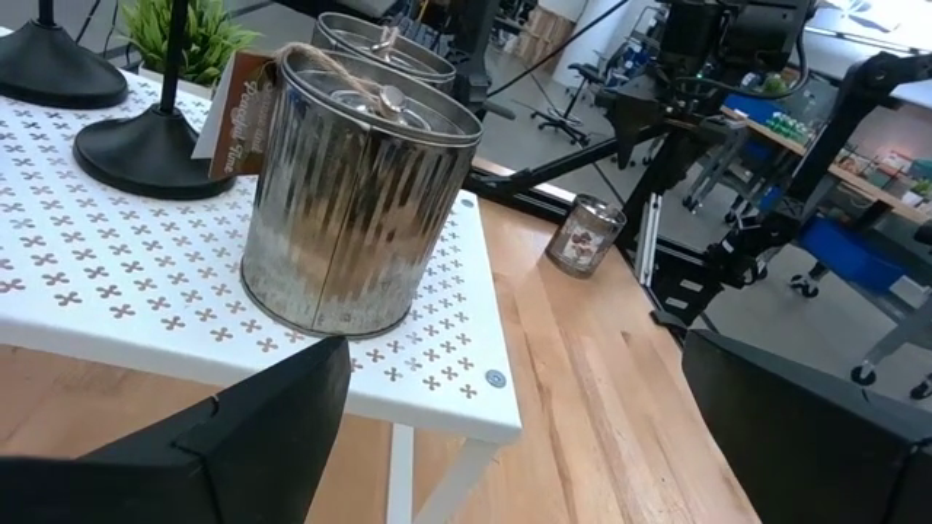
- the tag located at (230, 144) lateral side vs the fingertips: Left
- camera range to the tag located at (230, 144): 17.9 cm
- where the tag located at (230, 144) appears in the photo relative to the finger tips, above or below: Above
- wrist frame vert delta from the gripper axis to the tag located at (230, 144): 3.8 cm up
